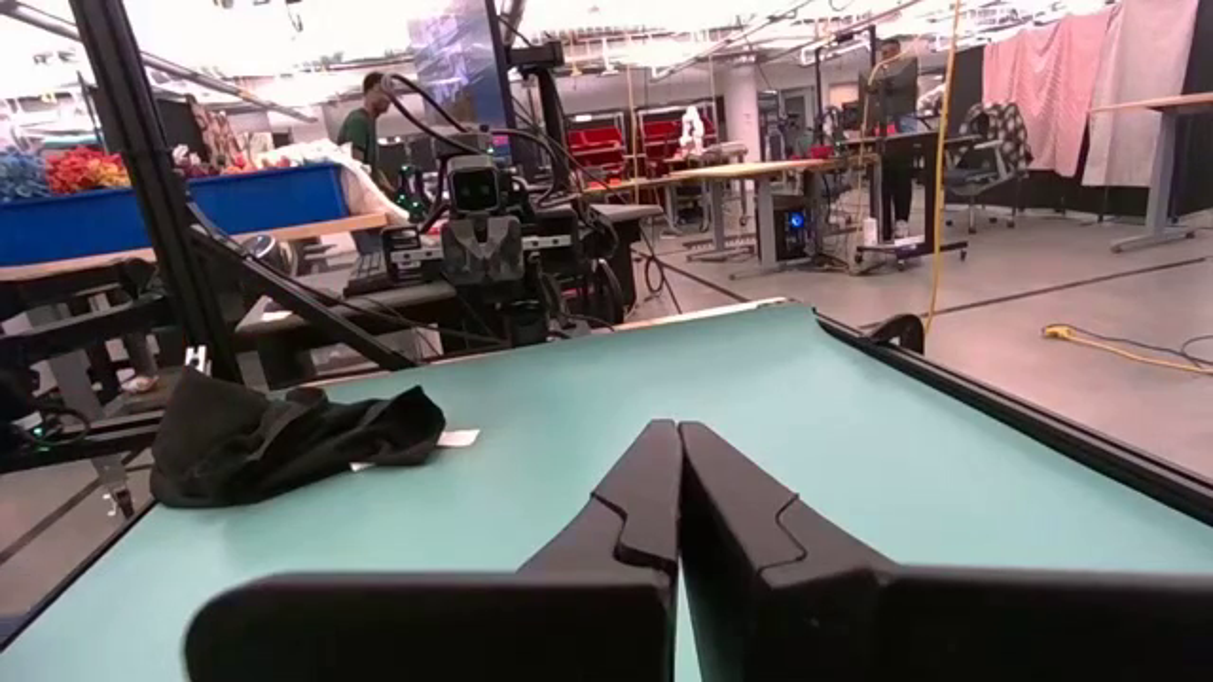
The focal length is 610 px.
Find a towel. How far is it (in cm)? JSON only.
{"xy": [266, 440], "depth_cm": 59.5}
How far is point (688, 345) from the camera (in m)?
0.838
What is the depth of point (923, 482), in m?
0.473
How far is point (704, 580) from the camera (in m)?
0.081
